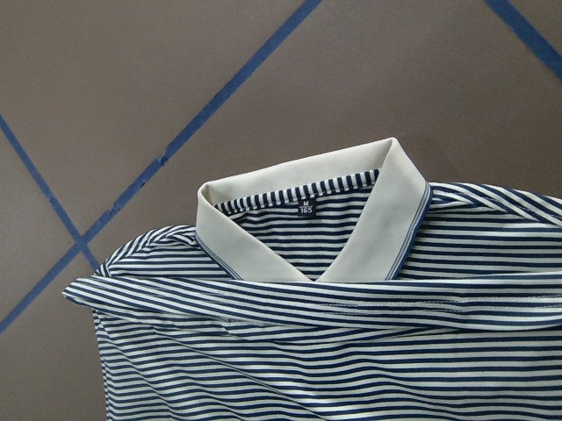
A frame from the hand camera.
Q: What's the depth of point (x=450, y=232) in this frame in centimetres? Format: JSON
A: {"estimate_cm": 26.8}
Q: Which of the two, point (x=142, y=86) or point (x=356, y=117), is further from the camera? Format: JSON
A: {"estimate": "point (x=142, y=86)"}
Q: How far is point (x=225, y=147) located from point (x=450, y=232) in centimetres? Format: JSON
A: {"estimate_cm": 18.5}
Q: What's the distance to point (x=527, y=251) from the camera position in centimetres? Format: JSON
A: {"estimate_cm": 25.2}
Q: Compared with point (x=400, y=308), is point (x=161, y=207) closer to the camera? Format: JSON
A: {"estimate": false}
